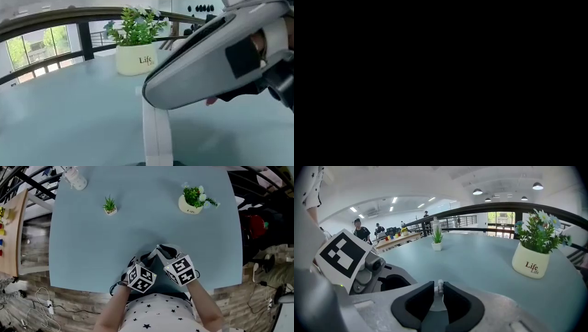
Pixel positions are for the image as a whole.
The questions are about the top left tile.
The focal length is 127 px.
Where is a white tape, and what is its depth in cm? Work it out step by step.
Location: (158, 139)
Edge pixels: (144, 153), (171, 151)
Apparent span = sqrt((171 - 144)**2 + (153 - 151)**2) = 27 px
True span ~ 2.1 cm
Distance from the camera = focal length * true span / apparent span = 127 * 2.1 / 27 = 9.9 cm
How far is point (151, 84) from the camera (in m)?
0.09
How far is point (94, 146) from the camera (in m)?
0.14
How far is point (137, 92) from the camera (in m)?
0.25
